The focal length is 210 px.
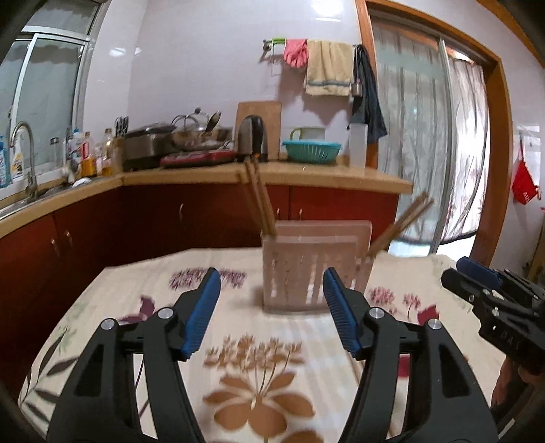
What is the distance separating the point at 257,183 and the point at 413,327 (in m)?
0.22

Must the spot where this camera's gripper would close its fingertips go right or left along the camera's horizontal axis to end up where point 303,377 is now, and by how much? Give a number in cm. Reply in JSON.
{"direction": "right", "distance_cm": 4.1}

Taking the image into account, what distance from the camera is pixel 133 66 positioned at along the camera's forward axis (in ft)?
3.48

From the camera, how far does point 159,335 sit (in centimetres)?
6.2

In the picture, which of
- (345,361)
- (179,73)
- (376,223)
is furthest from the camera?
(179,73)

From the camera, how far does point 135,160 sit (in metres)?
0.86

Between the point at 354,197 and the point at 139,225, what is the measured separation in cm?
87.5

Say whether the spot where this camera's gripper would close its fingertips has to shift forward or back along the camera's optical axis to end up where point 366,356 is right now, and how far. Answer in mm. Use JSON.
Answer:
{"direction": "back", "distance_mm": 68}

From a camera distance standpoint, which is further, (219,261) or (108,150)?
(108,150)

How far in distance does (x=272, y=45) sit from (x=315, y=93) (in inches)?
16.19

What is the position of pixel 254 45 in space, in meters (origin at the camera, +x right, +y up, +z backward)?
(-0.110, 1.072, -0.959)

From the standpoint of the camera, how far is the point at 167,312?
0.242 ft

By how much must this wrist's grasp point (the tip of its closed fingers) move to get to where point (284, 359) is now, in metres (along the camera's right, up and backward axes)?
(0.017, -0.158, -0.114)

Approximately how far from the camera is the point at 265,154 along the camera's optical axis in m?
0.96

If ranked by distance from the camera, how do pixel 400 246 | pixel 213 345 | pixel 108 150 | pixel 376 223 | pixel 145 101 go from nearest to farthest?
pixel 213 345 < pixel 376 223 < pixel 108 150 < pixel 145 101 < pixel 400 246

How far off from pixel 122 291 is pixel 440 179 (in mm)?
1852

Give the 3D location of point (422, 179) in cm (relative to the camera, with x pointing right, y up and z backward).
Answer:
(110.0, 29.8, -123.3)

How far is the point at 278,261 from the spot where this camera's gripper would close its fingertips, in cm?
16.7

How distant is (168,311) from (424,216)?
1709mm

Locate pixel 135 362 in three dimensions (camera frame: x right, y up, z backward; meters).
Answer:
(-0.198, -0.205, -0.202)

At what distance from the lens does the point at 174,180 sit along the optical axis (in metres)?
0.70

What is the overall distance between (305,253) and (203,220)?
544 millimetres

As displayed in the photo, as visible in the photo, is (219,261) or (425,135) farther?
(425,135)

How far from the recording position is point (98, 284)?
1.142ft

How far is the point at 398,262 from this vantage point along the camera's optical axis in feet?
1.57

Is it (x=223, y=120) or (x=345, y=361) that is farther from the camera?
(x=223, y=120)

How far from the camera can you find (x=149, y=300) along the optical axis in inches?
13.31
